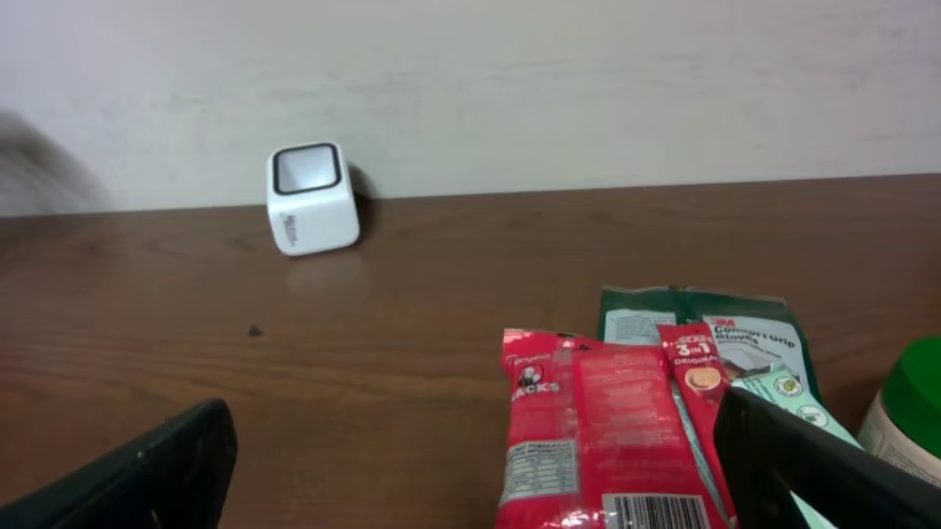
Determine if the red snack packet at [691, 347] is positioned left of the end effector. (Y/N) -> N
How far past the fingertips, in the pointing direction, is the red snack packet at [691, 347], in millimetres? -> 164 millimetres
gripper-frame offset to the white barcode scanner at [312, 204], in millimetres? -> 158 millimetres to the left, 76 millimetres down and 389 millimetres forward
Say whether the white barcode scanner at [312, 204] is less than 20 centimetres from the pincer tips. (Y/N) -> N
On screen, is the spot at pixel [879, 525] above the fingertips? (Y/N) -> N
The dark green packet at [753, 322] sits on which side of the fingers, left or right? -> Right
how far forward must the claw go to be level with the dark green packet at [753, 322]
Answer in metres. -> 0.222 metres
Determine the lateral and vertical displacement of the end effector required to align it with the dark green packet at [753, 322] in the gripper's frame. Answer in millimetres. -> 205 millimetres to the right and 109 millimetres down
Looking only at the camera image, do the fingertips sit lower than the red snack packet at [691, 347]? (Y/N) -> Y
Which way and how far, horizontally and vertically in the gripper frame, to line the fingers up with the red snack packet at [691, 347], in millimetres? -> 132 millimetres to the right and 91 millimetres down
